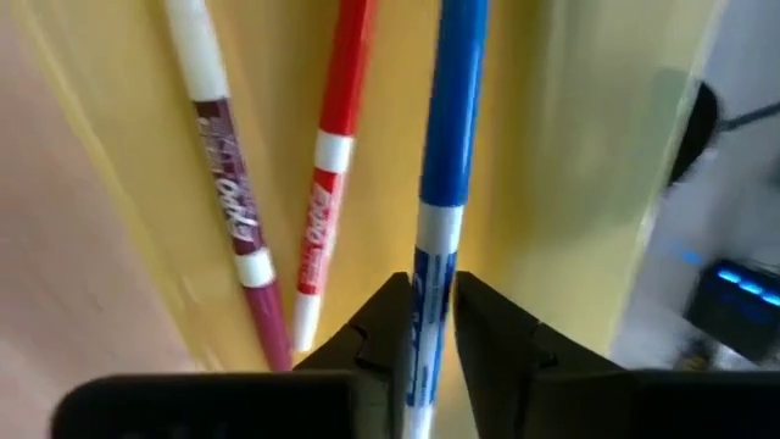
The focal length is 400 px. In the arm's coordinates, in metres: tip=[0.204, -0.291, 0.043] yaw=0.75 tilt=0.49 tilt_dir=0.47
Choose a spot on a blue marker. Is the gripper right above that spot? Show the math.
Blue marker: at (429, 300)
Spot straight below the gripper: (365, 215)
Error right in the image ≈ -0.009 m (measured parallel to the ground, though from here the point appears right of the landing spot)
Error up in the image ≈ 0.008 m (measured parallel to the ground, though from here the point appears below the landing spot)
Image right, in the arm's axes = (cos(yaw), sin(yaw)) = (cos(0.75), sin(0.75)) = (0.732, 0.682)
Image up, in the arm's axes = (-sin(yaw), cos(yaw)) = (-0.682, 0.732)
Move = error right × image right + error up × image up = -0.009 × (0.732, 0.682) + 0.008 × (-0.682, 0.732) = (-0.012, 0.000) m
Goal = tip + move = (0.204, -0.291) + (-0.012, 0.000) = (0.192, -0.291) m
Distance to move = √((-0.012)² + 0.000²) = 0.012 m
Lined up (within 0.02 m)? 0.012 < 0.02, so yes
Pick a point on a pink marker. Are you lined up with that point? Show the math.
Pink marker: at (196, 44)
Spot straight below the gripper: (365, 215)
Error right in the image ≈ -0.045 m
Error up in the image ≈ 0.061 m
Image right, in the arm's axes = (cos(yaw), sin(yaw)) = (cos(0.75), sin(0.75)) = (0.732, 0.682)
Image up, in the arm's axes = (-sin(yaw), cos(yaw)) = (-0.682, 0.732)
Move = error right × image right + error up × image up = -0.045 × (0.732, 0.682) + 0.061 × (-0.682, 0.732) = (-0.075, 0.014) m
Goal = tip + move = (0.204, -0.291) + (-0.075, 0.014) = (0.129, -0.277) m
Distance to move = √((-0.075)² + 0.014²) = 0.076 m
Lined up (within 0.02 m)? 0.076 ≥ 0.02, so no
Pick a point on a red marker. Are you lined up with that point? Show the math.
Red marker: at (343, 62)
Spot straight below the gripper: (365, 215)
Error right in the image ≈ -0.006 m
Error up in the image ≈ 0.054 m
Image right, in the arm's axes = (cos(yaw), sin(yaw)) = (cos(0.75), sin(0.75)) = (0.732, 0.682)
Image up, in the arm's axes = (-sin(yaw), cos(yaw)) = (-0.682, 0.732)
Move = error right × image right + error up × image up = -0.006 × (0.732, 0.682) + 0.054 × (-0.682, 0.732) = (-0.041, 0.035) m
Goal = tip + move = (0.204, -0.291) + (-0.041, 0.035) = (0.163, -0.256) m
Distance to move = √((-0.041)² + 0.035²) = 0.054 m
Lined up (within 0.02 m)? 0.054 ≥ 0.02, so no
